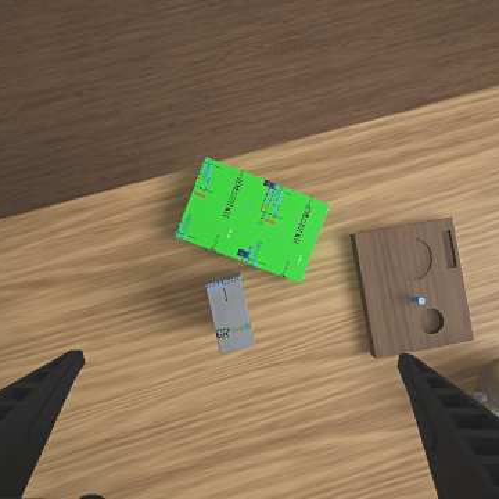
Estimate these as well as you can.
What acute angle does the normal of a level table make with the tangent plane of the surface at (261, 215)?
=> 90 degrees
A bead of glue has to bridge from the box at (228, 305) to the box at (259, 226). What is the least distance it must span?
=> 1.3cm
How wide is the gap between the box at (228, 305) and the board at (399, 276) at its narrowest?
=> 13.3cm
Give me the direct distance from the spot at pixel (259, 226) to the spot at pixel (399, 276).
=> 17.3cm
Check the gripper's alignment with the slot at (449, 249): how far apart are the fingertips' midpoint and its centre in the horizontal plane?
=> 24.5cm
